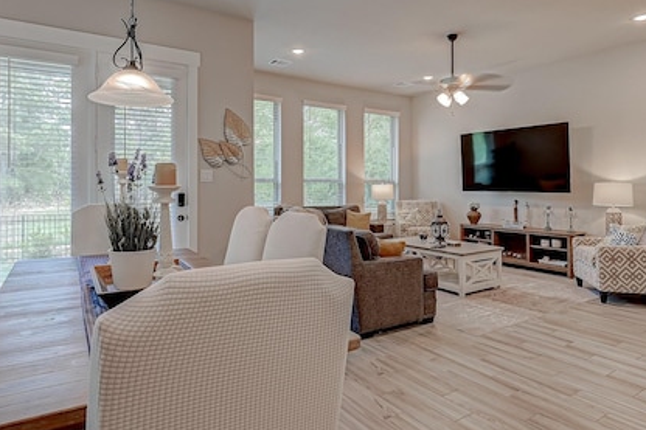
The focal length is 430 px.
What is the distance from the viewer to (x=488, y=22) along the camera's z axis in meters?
4.40

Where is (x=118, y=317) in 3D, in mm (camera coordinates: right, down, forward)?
(-284, 141, 578)

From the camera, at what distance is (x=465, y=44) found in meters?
5.10

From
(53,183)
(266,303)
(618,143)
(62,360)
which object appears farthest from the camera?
(618,143)

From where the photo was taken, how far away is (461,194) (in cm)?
720

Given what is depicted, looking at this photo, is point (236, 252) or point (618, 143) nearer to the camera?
point (236, 252)

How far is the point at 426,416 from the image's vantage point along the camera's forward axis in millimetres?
2313

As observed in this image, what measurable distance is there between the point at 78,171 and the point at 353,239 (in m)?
2.22

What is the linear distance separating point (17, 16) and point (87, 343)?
3012 millimetres

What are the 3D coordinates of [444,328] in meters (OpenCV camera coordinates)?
(0.99, 0.92, 3.65)

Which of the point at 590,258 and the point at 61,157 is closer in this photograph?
the point at 61,157

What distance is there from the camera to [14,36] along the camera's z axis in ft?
9.57

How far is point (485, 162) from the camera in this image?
6.67 m

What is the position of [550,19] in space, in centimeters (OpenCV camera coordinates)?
(227, -198, 437)

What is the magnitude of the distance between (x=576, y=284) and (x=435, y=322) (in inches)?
94.4

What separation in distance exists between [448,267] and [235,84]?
11.2 ft

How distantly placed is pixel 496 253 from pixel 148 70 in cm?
407

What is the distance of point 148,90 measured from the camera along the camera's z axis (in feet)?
7.01

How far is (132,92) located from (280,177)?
13.8 feet

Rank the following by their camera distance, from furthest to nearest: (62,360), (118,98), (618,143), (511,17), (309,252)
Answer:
(618,143), (511,17), (118,98), (309,252), (62,360)

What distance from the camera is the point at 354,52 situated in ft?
17.3

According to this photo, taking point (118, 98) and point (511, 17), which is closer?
point (118, 98)

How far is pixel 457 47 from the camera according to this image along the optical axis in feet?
17.1
